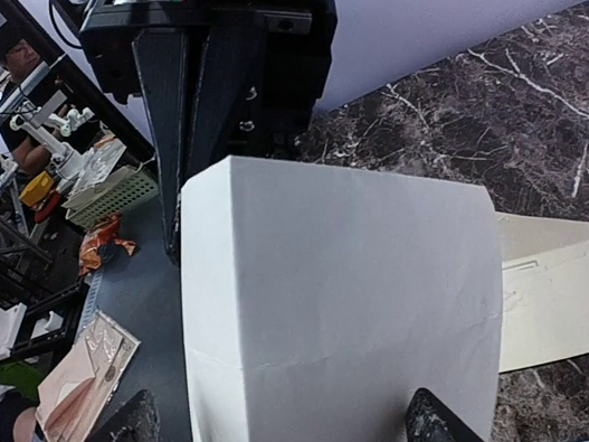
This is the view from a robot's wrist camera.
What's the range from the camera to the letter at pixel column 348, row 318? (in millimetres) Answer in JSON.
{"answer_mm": 92}
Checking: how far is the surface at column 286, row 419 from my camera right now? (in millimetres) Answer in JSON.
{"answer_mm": 79}
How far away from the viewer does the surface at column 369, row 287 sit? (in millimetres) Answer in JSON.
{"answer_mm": 96}
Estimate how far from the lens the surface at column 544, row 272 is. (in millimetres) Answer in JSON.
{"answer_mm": 309}
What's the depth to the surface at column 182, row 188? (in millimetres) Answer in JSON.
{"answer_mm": 105}
